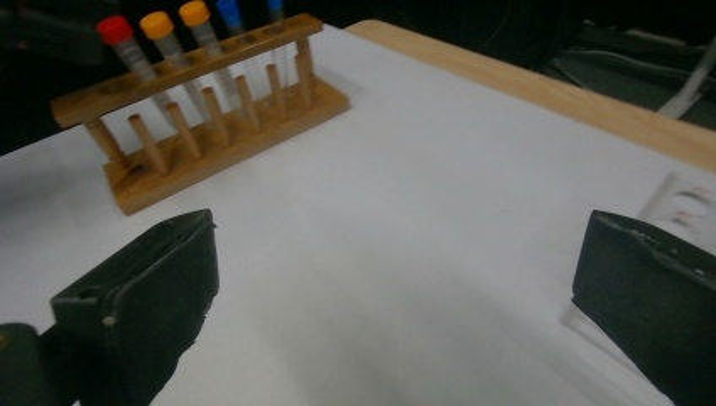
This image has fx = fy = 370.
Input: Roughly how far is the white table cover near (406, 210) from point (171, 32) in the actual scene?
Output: Around 238 mm
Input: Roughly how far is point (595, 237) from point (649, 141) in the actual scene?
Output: Around 370 mm
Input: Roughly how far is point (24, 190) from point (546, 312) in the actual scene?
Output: Around 463 mm
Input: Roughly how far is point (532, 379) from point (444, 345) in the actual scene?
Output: Around 50 mm
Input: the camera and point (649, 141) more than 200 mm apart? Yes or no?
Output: Yes
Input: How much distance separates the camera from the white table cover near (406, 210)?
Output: Around 295 mm
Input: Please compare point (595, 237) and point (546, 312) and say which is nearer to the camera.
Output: Point (595, 237)
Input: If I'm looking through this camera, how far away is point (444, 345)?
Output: Around 219 mm
